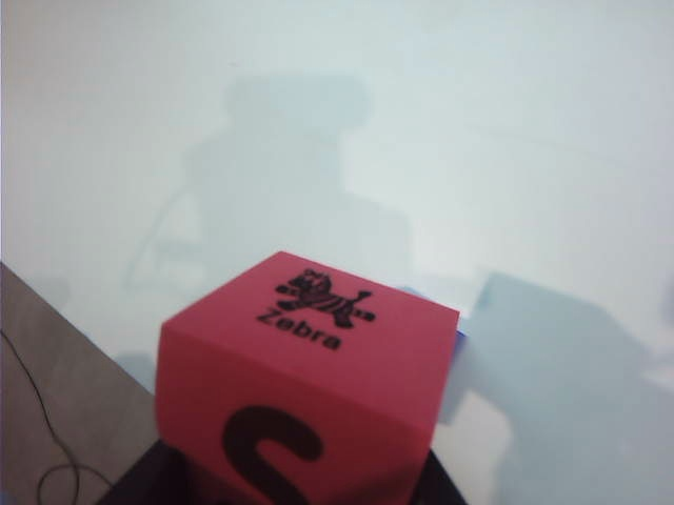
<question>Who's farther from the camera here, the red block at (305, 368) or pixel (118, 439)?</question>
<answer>pixel (118, 439)</answer>
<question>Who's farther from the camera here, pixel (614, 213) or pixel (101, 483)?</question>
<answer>pixel (101, 483)</answer>
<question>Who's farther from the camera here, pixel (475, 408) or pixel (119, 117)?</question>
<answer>pixel (119, 117)</answer>
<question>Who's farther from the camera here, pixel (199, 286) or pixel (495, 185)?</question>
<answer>pixel (199, 286)</answer>
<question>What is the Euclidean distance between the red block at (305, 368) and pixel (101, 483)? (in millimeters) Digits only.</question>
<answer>1381</answer>
